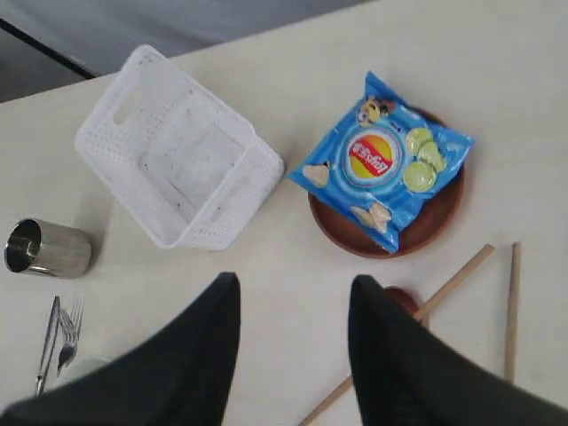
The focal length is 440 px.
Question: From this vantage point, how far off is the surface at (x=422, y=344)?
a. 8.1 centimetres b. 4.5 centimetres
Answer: a.

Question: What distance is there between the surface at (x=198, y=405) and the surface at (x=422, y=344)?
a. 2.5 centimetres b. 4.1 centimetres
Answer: b.

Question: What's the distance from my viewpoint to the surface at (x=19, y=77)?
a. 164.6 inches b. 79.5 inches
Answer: b.

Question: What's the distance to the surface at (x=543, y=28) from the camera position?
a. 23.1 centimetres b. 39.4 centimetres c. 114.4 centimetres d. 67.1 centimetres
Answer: b.

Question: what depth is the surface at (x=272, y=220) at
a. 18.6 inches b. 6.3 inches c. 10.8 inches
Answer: a.

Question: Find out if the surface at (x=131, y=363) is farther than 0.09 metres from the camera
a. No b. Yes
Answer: a.

